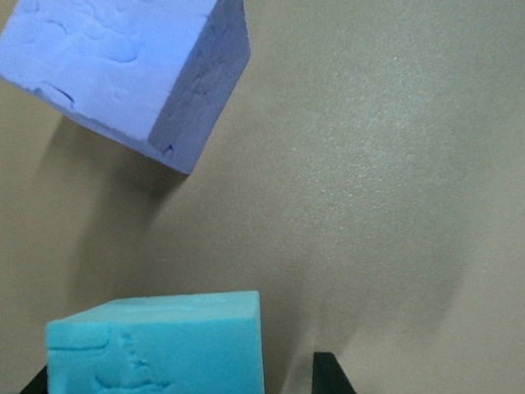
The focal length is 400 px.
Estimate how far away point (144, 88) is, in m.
0.114
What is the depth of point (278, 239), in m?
0.165
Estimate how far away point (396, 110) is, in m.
0.161
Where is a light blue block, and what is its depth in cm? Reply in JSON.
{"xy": [154, 377], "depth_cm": 10.9}
